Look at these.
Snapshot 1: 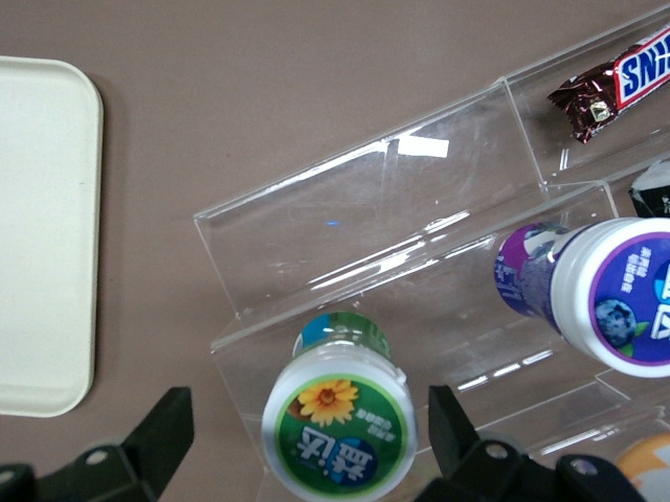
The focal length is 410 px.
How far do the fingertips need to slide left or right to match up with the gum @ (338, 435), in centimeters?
0.9 to the right
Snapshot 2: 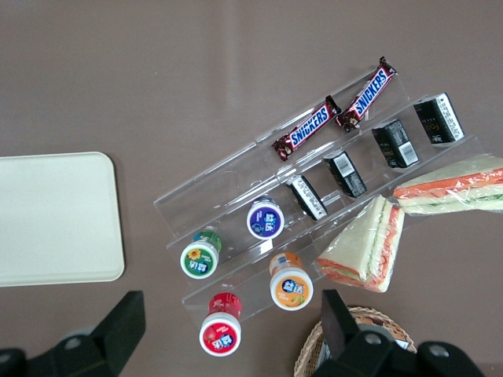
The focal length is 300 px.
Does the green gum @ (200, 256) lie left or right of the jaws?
left
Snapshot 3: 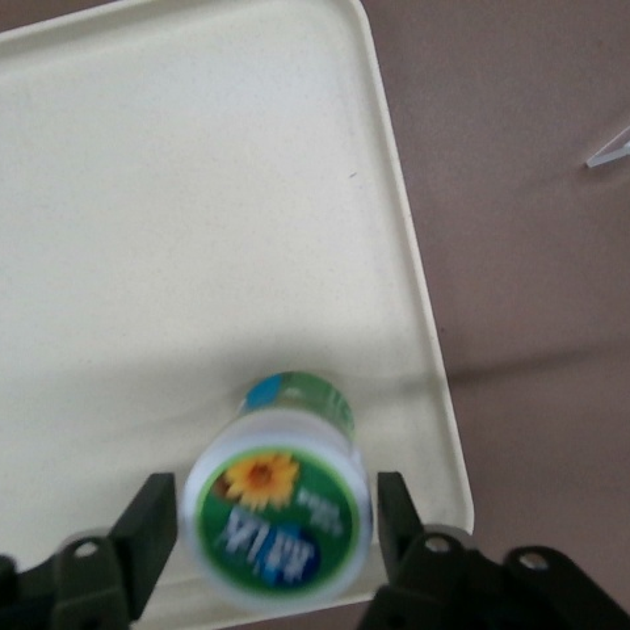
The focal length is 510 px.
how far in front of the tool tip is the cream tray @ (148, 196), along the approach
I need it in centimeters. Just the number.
7.7
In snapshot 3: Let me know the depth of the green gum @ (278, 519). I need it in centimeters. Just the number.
13.3
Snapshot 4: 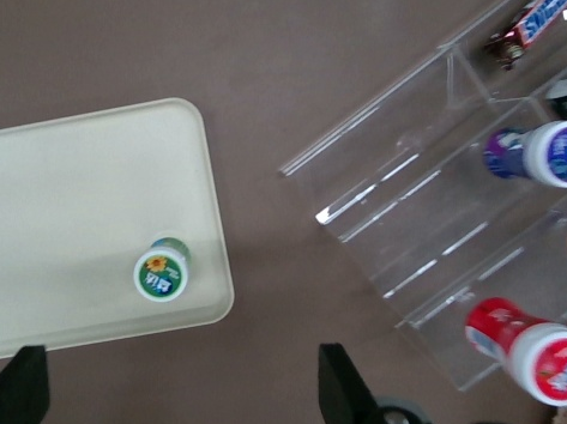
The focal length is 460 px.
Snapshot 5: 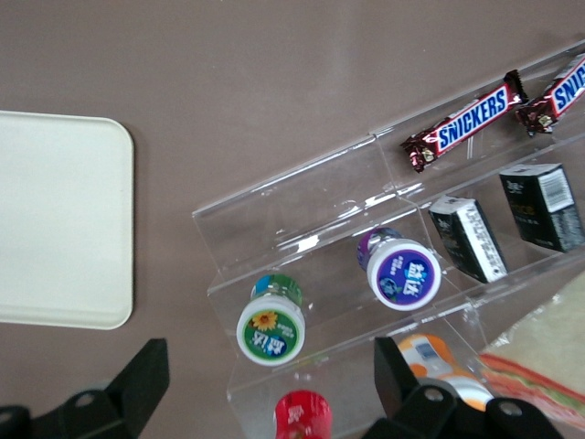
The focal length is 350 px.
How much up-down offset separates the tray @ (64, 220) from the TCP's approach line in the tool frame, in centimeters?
1.5 up
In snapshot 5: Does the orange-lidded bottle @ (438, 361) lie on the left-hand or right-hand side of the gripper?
right
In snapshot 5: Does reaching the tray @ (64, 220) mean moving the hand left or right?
left
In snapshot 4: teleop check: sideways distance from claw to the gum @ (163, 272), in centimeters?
4.3 to the left
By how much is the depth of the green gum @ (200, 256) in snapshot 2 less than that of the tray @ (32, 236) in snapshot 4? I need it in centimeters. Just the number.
9.9
